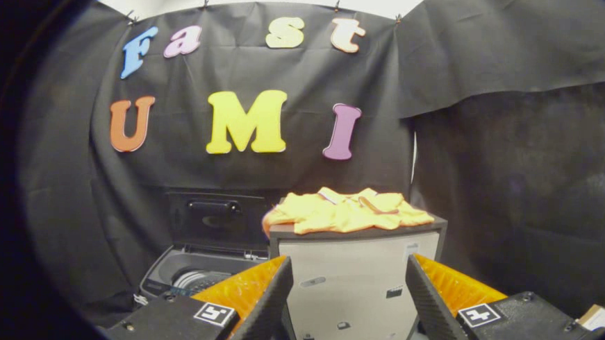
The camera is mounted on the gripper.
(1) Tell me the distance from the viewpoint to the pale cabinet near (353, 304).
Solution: As far as I can tell, the pale cabinet near (353, 304) is 443 mm from the camera.
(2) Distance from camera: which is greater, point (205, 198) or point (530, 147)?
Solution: Out of point (205, 198) and point (530, 147), the one further from the camera is point (205, 198).
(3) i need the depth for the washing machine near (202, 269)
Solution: The distance between the camera and the washing machine near (202, 269) comes out to 647 mm.
